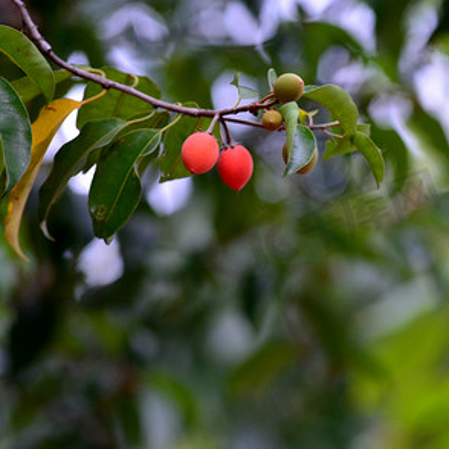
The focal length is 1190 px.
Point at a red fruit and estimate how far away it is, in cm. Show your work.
Pixel: (235, 167)
Edge pixels: (235, 190), (237, 144)
Span in the image = √((237 - 235)² + (190 - 144)²) = 46 px
Physical span ≈ 1.6 cm
Distance = focal length × physical span / span in the image = 1190 × 1.6 / 46 = 41.4 cm
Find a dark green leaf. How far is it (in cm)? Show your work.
Pixel: (74, 161)
Edge pixels: (38, 219), (110, 118)
Span in the image = √((110 - 38)² + (219 - 118)²) = 124 px
Physical span ≈ 4.3 cm
Distance = focal length × physical span / span in the image = 1190 × 4.3 / 124 = 41.3 cm
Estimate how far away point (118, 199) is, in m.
0.406
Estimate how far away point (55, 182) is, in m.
0.426
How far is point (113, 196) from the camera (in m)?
0.406
